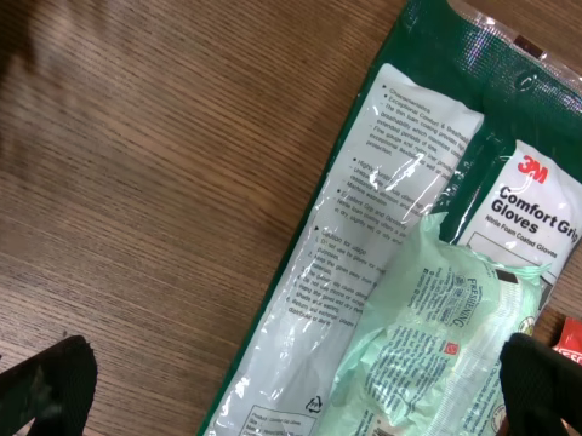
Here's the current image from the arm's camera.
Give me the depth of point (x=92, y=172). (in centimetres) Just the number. 17.1
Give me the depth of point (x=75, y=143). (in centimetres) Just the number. 16.9
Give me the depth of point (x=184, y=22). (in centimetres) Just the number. 16.9
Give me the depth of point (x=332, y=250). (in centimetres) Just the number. 16.7
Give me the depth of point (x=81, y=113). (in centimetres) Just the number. 16.8
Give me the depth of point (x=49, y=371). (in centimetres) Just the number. 7.8
